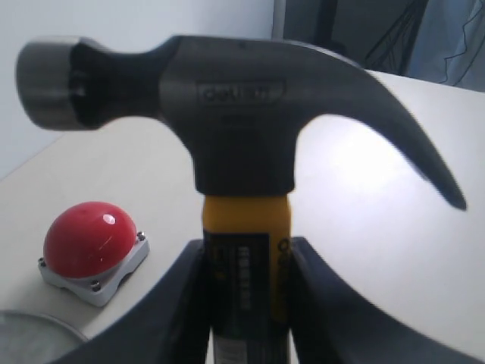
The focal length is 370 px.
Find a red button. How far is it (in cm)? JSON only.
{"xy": [92, 236], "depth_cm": 36.4}
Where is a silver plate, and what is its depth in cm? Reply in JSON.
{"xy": [32, 337], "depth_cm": 34.6}
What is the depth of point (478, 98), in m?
0.70
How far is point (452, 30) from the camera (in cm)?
163.4
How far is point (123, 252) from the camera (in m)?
0.38
